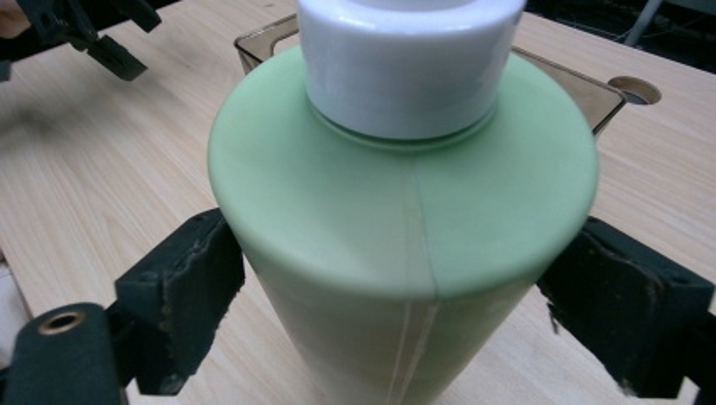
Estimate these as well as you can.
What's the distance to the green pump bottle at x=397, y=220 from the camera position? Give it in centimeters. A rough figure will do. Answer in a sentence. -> The z-distance from the camera to the green pump bottle at x=397, y=220 is 6 cm.
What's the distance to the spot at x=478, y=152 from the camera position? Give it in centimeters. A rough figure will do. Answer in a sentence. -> The z-distance from the camera to the spot at x=478, y=152 is 6 cm.
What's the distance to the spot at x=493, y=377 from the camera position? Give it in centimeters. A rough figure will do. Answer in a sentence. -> The z-distance from the camera to the spot at x=493, y=377 is 21 cm.
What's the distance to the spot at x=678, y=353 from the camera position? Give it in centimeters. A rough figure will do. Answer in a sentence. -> The z-distance from the camera to the spot at x=678, y=353 is 6 cm.
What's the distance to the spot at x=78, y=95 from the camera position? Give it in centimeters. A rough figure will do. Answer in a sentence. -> The z-distance from the camera to the spot at x=78, y=95 is 39 cm.
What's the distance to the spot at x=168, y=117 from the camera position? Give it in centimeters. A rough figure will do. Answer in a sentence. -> The z-distance from the camera to the spot at x=168, y=117 is 37 cm.
